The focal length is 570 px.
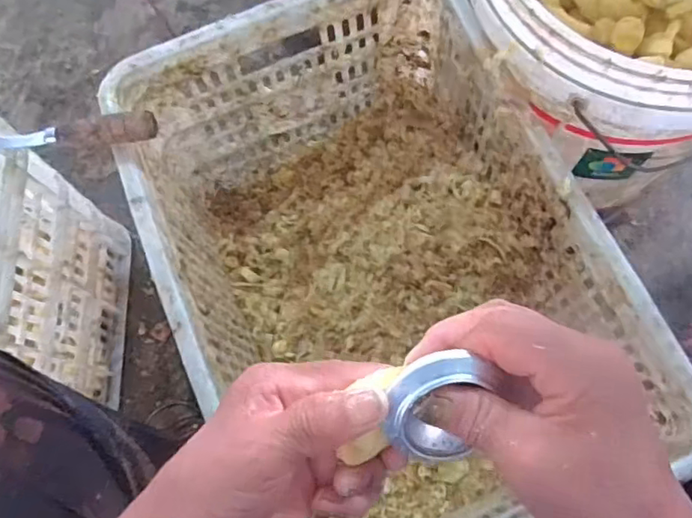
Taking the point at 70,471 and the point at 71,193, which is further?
the point at 71,193

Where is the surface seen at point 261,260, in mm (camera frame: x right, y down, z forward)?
(-107, 2, 733)

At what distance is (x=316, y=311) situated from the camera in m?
0.676

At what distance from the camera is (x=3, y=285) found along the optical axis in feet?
1.672

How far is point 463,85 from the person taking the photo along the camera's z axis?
59.2 cm

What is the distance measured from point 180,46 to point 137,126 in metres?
0.104

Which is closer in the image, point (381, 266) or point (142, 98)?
point (142, 98)

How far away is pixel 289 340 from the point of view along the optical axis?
0.692m

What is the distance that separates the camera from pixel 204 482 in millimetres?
254

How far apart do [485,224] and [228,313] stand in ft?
0.980

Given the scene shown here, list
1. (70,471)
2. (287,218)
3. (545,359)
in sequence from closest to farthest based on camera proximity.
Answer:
(545,359), (70,471), (287,218)

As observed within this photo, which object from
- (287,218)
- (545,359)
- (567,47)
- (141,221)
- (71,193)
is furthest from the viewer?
(287,218)

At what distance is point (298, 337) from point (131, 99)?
0.319 meters

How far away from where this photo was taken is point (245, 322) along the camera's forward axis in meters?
0.694

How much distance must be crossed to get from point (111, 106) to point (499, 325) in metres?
0.450

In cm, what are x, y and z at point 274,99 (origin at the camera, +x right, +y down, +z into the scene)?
(-8.1, -18.2, 65.9)

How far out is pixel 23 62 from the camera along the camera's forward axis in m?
0.903

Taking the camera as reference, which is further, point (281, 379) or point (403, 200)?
point (403, 200)

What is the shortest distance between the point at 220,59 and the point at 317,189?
220mm

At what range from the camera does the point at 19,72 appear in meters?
0.897

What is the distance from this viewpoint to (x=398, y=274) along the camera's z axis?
644 millimetres

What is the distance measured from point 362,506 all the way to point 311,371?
74 mm

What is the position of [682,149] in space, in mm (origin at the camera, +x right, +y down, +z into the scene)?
(318, -103, 532)
